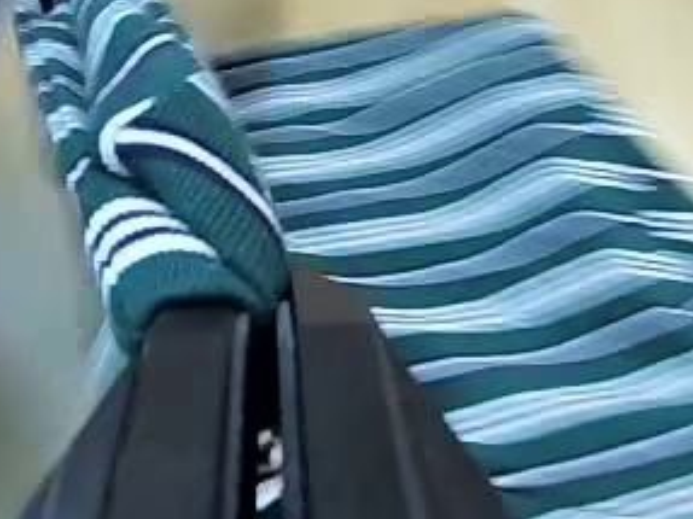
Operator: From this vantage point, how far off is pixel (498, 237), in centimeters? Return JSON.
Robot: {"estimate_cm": 24.0}
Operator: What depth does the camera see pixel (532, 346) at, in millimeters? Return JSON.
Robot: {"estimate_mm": 214}
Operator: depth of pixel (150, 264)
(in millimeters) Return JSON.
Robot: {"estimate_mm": 86}
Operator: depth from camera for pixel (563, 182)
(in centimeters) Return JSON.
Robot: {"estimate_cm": 25.6}
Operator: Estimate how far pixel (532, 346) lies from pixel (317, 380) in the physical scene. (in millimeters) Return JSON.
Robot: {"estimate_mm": 154}
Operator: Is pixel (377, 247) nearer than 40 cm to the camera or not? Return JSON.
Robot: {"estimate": true}
